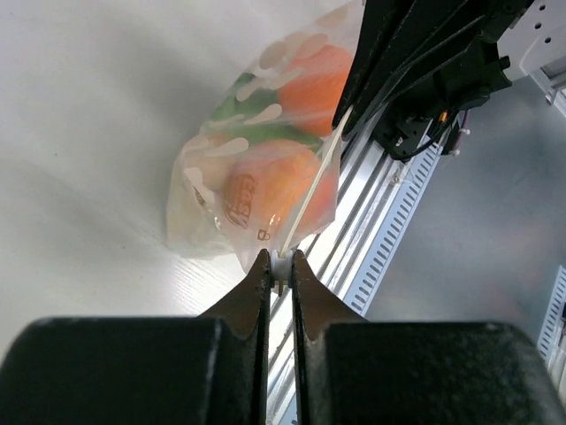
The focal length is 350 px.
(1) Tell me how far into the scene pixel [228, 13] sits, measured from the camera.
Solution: From where the picture was taken, pixel [228, 13] is about 422 mm away.
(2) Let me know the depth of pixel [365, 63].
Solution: In this image, the depth of pixel [365, 63] is roughly 156 mm.
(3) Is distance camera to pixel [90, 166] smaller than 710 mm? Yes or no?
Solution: Yes
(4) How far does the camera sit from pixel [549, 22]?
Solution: Pixel [549, 22] lies at roughly 348 mm from the camera.
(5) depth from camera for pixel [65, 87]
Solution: From the viewpoint of this photo, pixel [65, 87] is 343 mm away.
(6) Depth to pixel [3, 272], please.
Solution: From the viewpoint of this photo, pixel [3, 272] is 310 mm away.
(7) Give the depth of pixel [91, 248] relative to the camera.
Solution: Pixel [91, 248] sits 340 mm from the camera.
